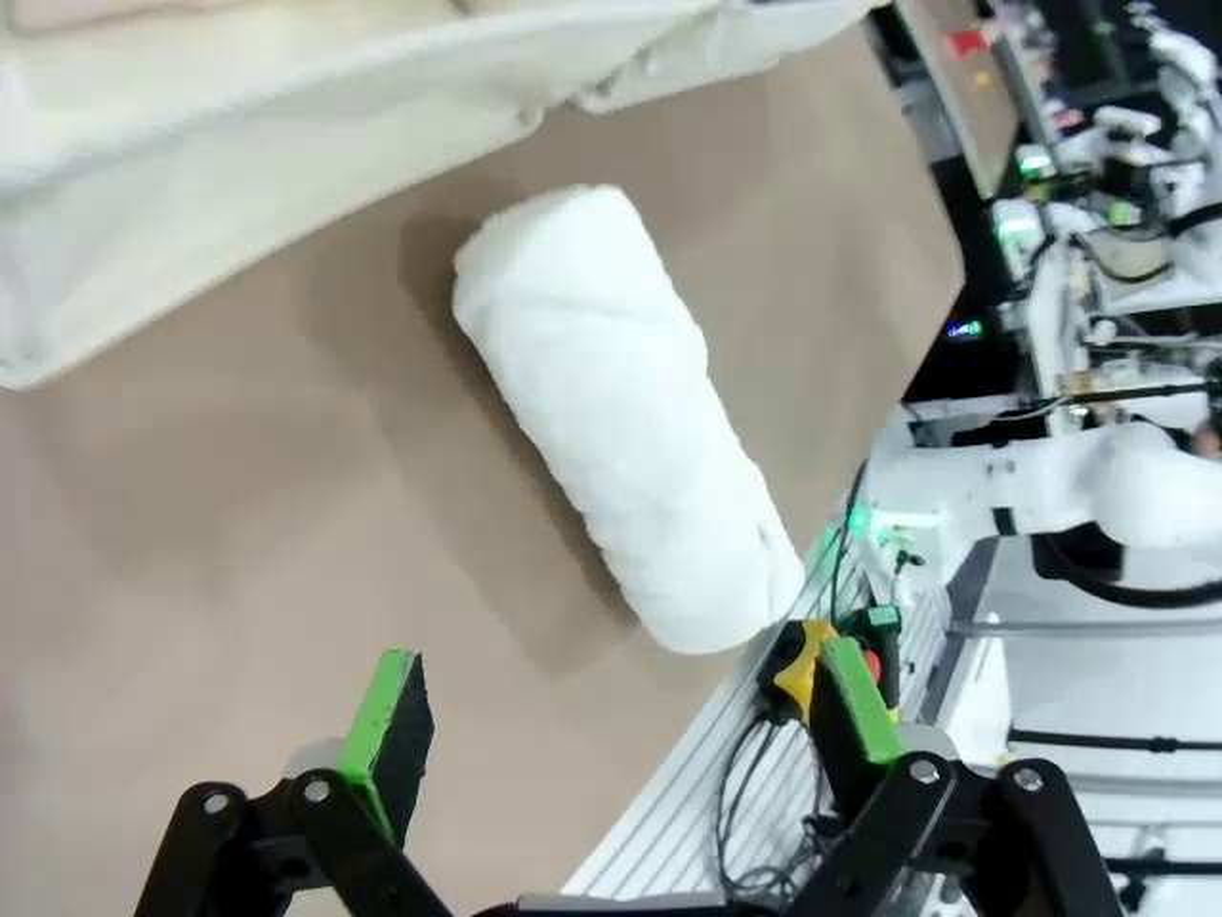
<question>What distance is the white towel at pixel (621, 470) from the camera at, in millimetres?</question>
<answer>About 270 mm</answer>
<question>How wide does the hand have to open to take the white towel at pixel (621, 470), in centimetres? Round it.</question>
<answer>About 8 cm</answer>
